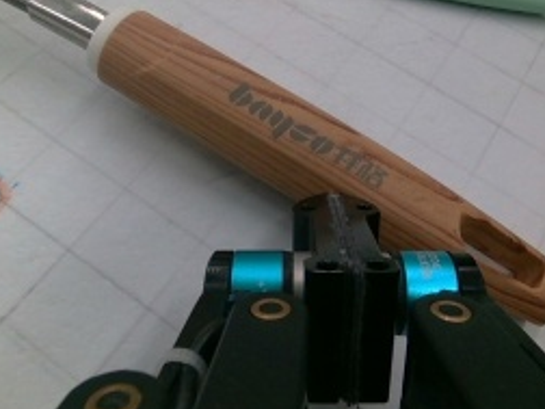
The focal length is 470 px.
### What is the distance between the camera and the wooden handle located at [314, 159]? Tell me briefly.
The distance between the lens and the wooden handle located at [314, 159] is 9.6 centimeters.

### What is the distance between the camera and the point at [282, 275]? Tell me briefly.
The distance between the lens and the point at [282, 275] is 7.5 centimeters.

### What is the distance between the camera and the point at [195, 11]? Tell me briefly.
The distance between the lens and the point at [195, 11] is 14.3 centimeters.

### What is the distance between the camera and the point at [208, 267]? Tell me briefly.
The distance between the lens and the point at [208, 267] is 7.7 centimeters.

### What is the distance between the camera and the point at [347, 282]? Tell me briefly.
The distance between the lens and the point at [347, 282] is 7.1 centimeters.

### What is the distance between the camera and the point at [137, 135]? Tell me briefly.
The distance between the lens and the point at [137, 135] is 12.3 centimeters.

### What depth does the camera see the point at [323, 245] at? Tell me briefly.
From the viewpoint of this photo, the point at [323, 245] is 7.8 centimeters away.

